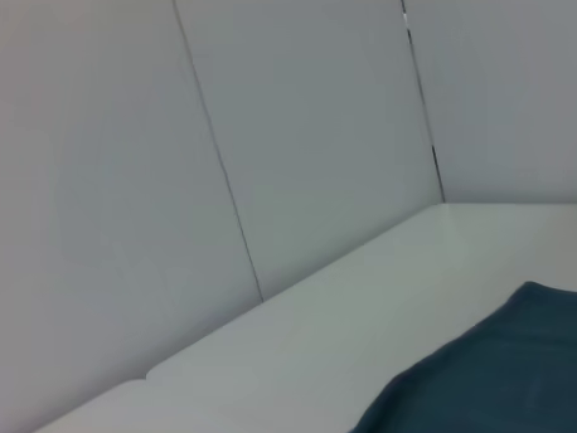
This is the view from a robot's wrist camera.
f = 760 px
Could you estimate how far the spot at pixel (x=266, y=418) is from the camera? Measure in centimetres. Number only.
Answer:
74.7
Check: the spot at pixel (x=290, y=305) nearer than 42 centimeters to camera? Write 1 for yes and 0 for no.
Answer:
0
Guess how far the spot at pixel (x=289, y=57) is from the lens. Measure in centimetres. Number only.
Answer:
106.3
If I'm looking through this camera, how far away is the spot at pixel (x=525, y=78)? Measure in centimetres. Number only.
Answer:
106.5
